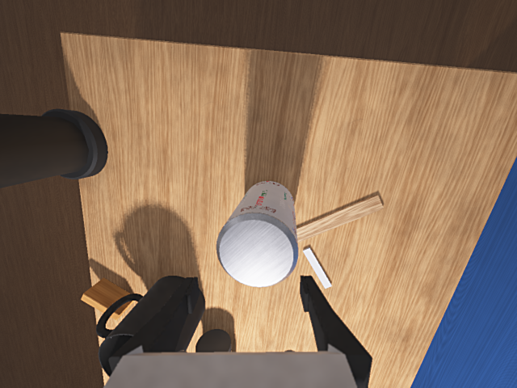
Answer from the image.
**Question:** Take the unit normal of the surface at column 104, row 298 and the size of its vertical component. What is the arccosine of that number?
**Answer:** about 90 degrees

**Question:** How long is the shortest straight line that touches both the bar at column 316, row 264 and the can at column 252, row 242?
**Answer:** about 4.6 cm

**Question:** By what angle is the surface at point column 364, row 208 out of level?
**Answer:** about 0 degrees

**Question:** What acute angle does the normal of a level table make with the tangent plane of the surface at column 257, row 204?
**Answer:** about 0 degrees

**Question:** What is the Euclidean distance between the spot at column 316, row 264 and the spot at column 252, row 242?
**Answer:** about 16.5 cm

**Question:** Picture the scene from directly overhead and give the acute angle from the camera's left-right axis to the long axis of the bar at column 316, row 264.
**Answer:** about 59 degrees

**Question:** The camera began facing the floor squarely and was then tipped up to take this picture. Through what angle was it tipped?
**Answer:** about 17 degrees

